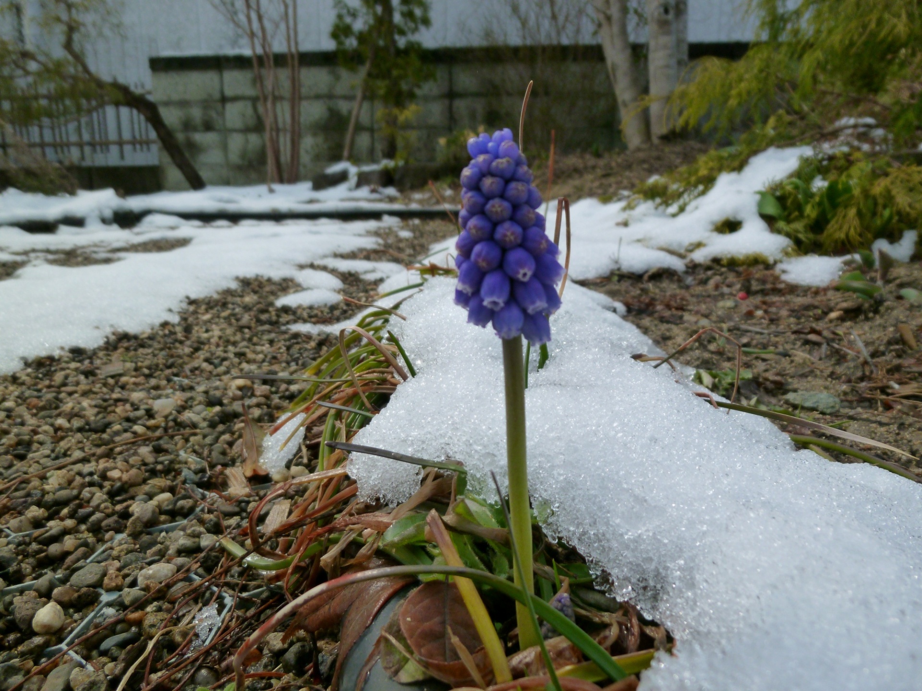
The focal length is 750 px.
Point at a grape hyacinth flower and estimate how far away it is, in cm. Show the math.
Location: (510, 303)
Edges: (496, 133), (533, 644)
Size in pixels = √((533 − 496)² + (644 − 133)²) = 512 px
Actual size ≈ 14.6 cm
Depth = focal length × actual size ÷ size in pixels = 750 × 14.6 ÷ 512 = 21.4 cm
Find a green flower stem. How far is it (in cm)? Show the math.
Location: (519, 483)
Edges: (511, 339), (527, 646)
Size in pixels = √((527 − 511)² + (646 − 339)²) = 307 px
Actual size ≈ 9.0 cm
Depth = focal length × actual size ÷ size in pixels = 750 × 9.0 ÷ 307 = 22.0 cm
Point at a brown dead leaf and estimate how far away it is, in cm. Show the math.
Location: (252, 447)
Edges: (245, 403), (254, 474)
Size in pixels = √((254 − 245)² + (474 − 403)²) = 72 px
Actual size ≈ 3.6 cm
Depth = focal length × actual size ÷ size in pixels = 750 × 3.6 ÷ 72 = 37.5 cm
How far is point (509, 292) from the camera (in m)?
0.212
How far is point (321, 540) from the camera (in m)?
0.293
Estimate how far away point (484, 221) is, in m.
0.213
